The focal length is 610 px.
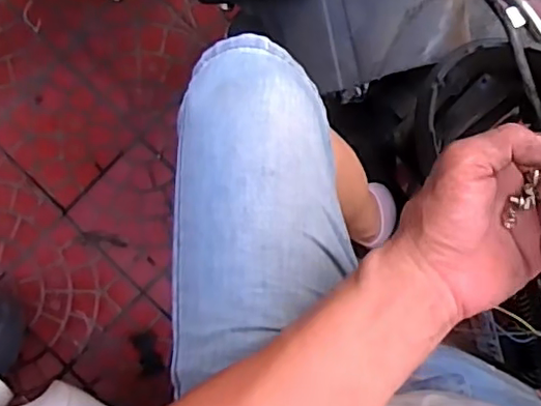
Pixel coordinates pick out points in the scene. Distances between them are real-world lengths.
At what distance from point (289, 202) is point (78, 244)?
3.639 feet

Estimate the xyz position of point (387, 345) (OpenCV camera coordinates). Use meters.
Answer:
(0.067, 0.080, 0.346)

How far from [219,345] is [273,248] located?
81 mm

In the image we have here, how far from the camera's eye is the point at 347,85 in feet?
2.48

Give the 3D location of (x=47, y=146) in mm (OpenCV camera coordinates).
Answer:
(-495, -133, 1432)

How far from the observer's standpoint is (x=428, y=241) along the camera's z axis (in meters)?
0.35

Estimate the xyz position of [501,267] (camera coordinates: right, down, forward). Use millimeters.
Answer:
(141, 39, 360)

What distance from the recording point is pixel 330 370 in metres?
0.34

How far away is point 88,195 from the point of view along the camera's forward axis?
143.8 centimetres

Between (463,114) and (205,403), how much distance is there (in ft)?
2.02

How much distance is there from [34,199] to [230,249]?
1121 millimetres

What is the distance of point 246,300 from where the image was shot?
17.62 inches

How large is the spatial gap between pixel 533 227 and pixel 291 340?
172 mm

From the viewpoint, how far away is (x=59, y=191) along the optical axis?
1.43 m

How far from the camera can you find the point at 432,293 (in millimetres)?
352

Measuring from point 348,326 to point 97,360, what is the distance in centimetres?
121.0

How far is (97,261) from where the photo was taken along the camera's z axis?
55.53 inches

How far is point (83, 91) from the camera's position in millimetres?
1399
